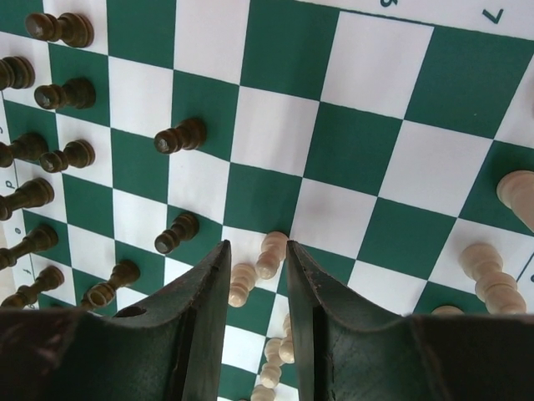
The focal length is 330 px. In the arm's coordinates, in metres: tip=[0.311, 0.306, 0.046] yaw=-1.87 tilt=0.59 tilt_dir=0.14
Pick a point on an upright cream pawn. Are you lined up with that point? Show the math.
Upright cream pawn: at (272, 253)
Going straight down, the gripper lands at: (274, 223)
Error right in the picture ≈ 0.003 m
Error up in the picture ≈ -0.011 m
Picture right, in the arm's axes = (cos(yaw), sin(yaw)) = (cos(-1.87), sin(-1.87)) = (-0.295, -0.956)
Picture up, in the arm's axes = (-sin(yaw), cos(yaw)) = (0.956, -0.295)
Move = error right * picture right + error up * picture up = 0.003 * (-0.295, -0.956) + (-0.011) * (0.956, -0.295) = (-0.011, 0.000) m
Goal = tip + move = (0.311, 0.306) + (-0.011, 0.000) = (0.300, 0.306) m
Distance to move = sqrt((-0.011)^2 + 0.000^2) = 0.011 m
Lined up (within 0.02 m)? 0.011 < 0.02, so yes
